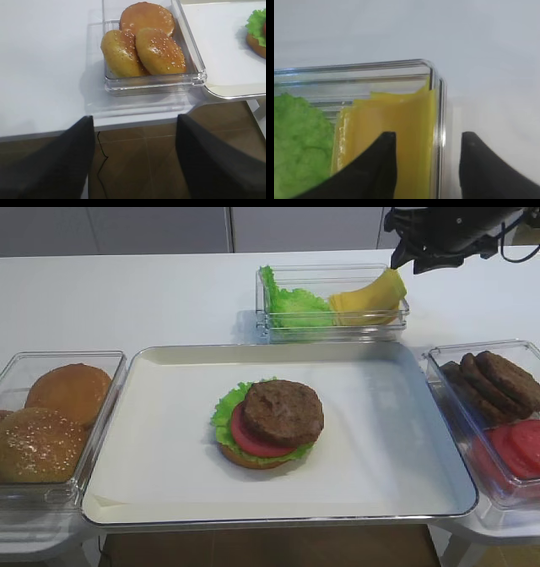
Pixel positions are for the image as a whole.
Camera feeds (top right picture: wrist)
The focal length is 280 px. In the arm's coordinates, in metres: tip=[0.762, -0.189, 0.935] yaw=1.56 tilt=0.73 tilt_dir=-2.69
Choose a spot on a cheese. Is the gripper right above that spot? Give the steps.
Cheese: pixel (407, 138)
Where the gripper would land: (475, 160)
Offset right in the picture ~ -0.031 m
Offset up in the picture ~ 0.013 m
Picture right, in the arm's axes = (cos(yaw), sin(yaw)) = (cos(1.56), sin(1.56)) = (0.011, 1.000)
Picture up, in the arm's axes = (-sin(yaw), cos(yaw)) = (-1.000, 0.011)
Move = offset right * picture right + offset up * picture up = -0.031 * (0.011, 1.000) + 0.013 * (-1.000, 0.011) = (-0.013, -0.031) m
Goal = tip + move = (0.762, -0.189) + (-0.013, -0.031) = (0.749, -0.220) m
Distance to move = sqrt((-0.013)**2 + (-0.031)**2) = 0.034 m
Lined up (within 0.02 m)? 0.034 >= 0.02, so no
